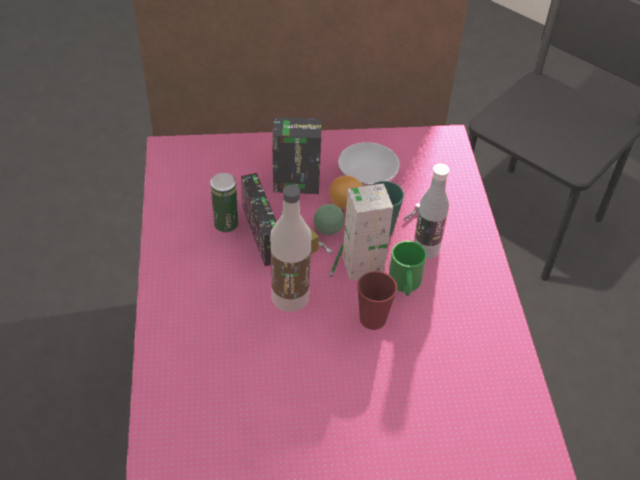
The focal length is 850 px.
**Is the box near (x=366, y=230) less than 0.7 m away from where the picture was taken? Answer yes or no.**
no

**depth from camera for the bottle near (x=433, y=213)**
around 1.69 m

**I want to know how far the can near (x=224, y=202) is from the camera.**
around 1.75 m

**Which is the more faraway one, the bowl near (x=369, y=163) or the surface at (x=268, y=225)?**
the bowl near (x=369, y=163)

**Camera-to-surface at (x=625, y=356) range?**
around 2.70 m

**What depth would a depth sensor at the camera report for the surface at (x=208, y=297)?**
around 1.71 m

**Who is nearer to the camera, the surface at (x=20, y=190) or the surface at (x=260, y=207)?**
the surface at (x=260, y=207)

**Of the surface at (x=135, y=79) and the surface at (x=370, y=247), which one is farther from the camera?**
the surface at (x=135, y=79)

